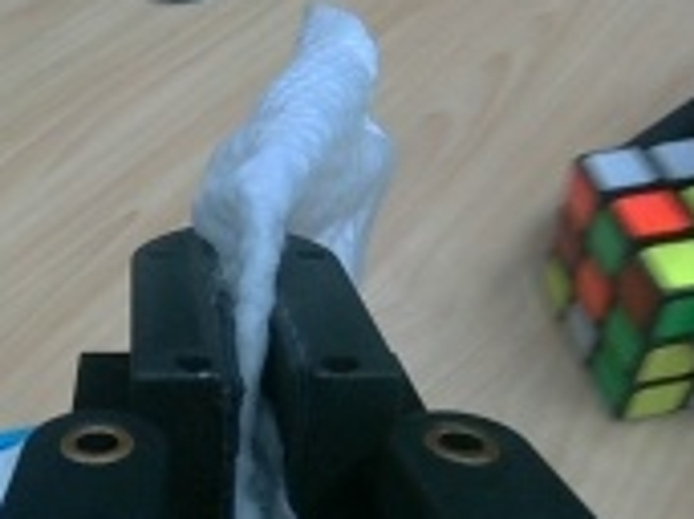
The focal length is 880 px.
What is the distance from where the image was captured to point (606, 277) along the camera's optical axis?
0.27 m

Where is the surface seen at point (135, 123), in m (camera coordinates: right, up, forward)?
(-0.091, 0.059, 0.374)

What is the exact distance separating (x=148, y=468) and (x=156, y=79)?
35.2cm

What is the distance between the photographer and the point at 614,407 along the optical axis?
0.28 meters

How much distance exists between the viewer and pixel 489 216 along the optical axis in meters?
0.34

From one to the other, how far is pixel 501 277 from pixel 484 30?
0.484 feet

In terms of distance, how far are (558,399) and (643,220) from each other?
0.06 metres

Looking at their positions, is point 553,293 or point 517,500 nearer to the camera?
point 517,500

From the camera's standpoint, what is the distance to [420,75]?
1.294 ft

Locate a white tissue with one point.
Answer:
[302, 172]

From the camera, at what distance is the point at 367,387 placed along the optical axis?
78 mm

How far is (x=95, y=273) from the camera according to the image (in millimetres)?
316

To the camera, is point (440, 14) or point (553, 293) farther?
point (440, 14)

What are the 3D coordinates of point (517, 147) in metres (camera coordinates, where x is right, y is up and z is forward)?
(0.062, 0.043, 0.362)

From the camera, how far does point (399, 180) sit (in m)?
0.35

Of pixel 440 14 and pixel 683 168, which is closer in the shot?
pixel 683 168

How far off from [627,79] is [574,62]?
22 millimetres

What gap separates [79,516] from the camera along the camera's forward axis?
60 mm
